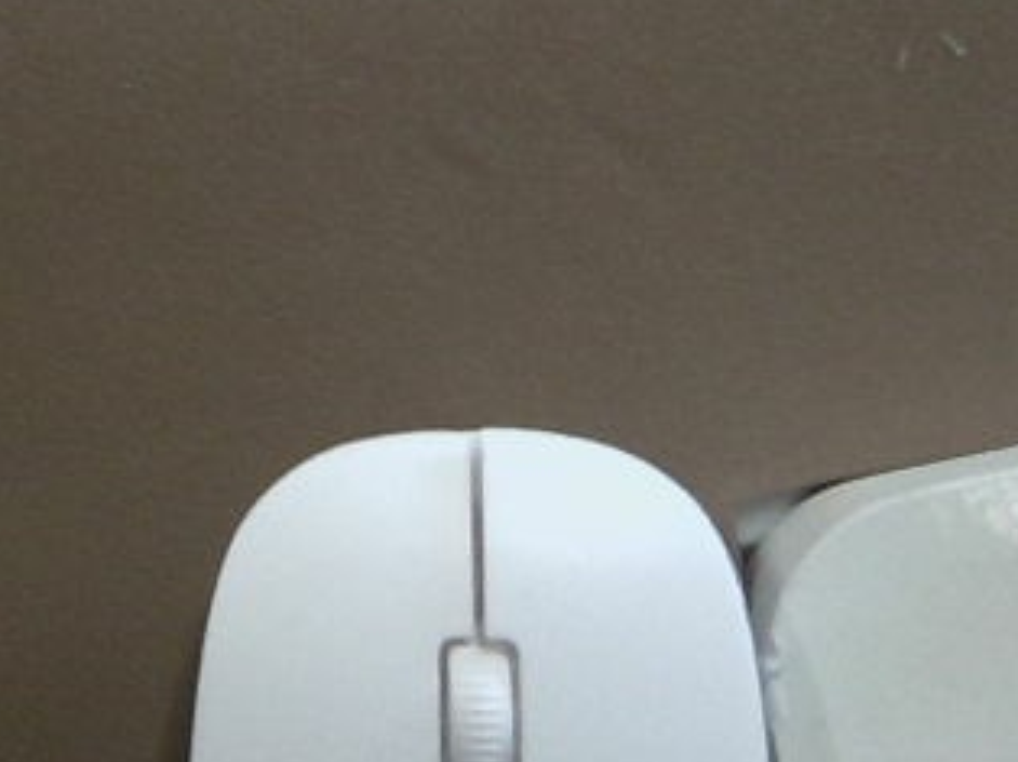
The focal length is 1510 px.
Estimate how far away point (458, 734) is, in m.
0.14
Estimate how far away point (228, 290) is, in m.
0.17
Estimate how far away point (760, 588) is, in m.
0.16
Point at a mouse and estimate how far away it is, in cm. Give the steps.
Pixel: (478, 702)
Endpoints: (199, 685), (757, 685)
Span in pixels = 757 - 199 = 558 px
True span ≈ 5.5 cm
Distance = focal length · true span / span in pixels = 1510 · 5.5 / 558 = 14.9 cm
